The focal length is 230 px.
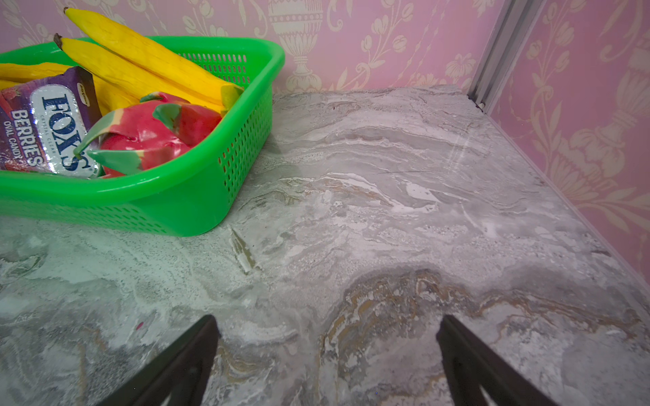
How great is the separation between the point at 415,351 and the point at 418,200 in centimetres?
13.2

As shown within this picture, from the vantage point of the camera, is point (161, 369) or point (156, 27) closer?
point (161, 369)

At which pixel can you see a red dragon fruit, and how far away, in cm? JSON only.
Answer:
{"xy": [151, 134], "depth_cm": 17.7}

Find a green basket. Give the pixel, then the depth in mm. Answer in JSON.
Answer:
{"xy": [176, 197], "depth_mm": 168}

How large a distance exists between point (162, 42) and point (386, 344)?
0.414m

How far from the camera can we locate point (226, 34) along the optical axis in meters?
0.349

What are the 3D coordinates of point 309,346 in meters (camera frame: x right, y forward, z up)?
(-0.010, 0.157, -0.095)

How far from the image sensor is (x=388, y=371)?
0.479ft

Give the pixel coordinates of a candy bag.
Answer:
(46, 129)

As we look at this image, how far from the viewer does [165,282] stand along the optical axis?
190mm

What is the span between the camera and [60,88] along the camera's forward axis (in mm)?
219

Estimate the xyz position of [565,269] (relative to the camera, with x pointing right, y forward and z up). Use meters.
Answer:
(0.195, 0.185, -0.054)

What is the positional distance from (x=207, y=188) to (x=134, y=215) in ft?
0.183

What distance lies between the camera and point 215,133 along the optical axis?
0.155m

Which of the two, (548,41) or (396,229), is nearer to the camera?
(396,229)

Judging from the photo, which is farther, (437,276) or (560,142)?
(560,142)

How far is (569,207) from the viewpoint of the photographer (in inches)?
8.85

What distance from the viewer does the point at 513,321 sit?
16.2 cm

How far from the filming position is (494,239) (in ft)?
0.674

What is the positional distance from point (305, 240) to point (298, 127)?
18.3 centimetres
